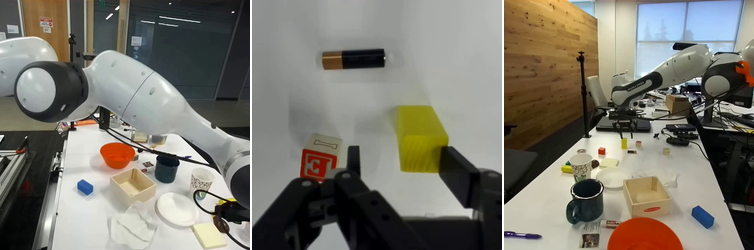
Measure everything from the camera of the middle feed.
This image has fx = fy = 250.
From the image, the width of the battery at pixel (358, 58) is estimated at 1.3 centimeters.
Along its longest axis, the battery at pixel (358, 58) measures 4.7 centimeters.
